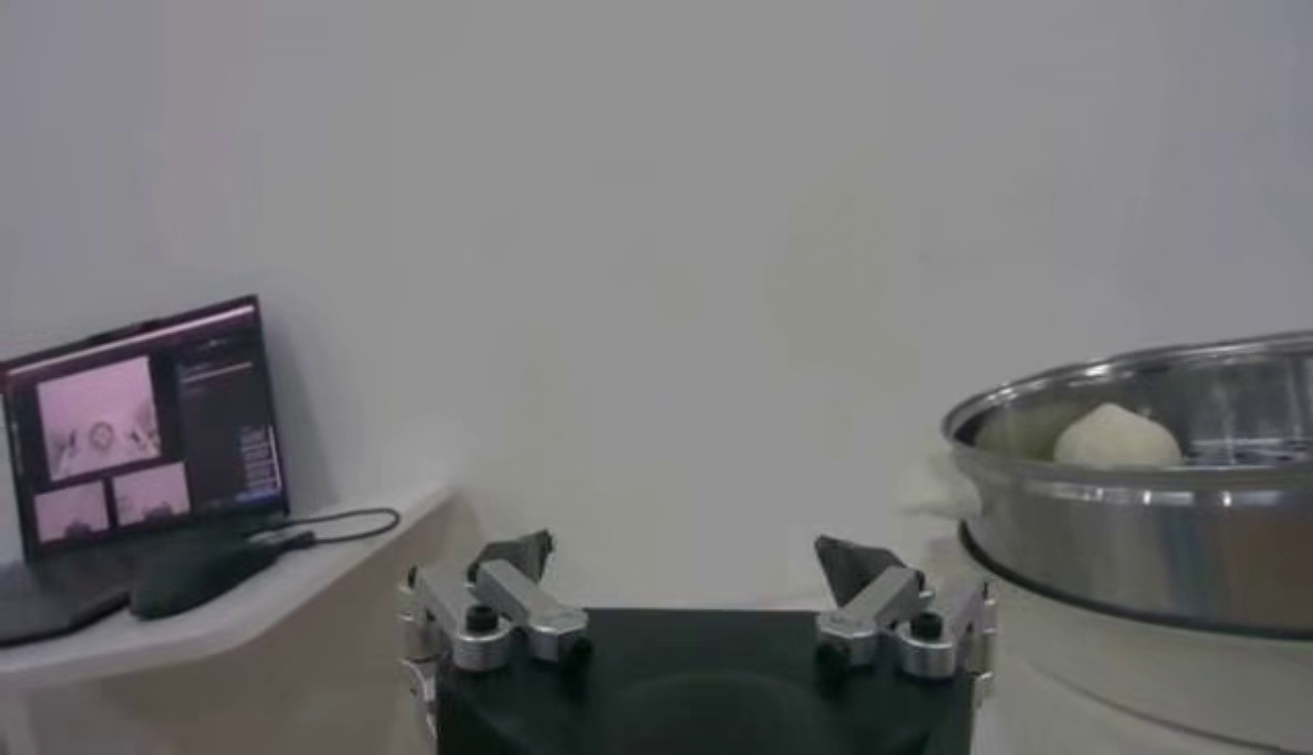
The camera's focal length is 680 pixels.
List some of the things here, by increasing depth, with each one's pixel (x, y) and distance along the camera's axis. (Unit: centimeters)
- stainless steel steamer pot: [1221, 540], 28.4 cm
- white steamed bun: [1110, 433], 45.7 cm
- black computer mouse: [167, 585], 50.0 cm
- black laptop: [130, 446], 79.2 cm

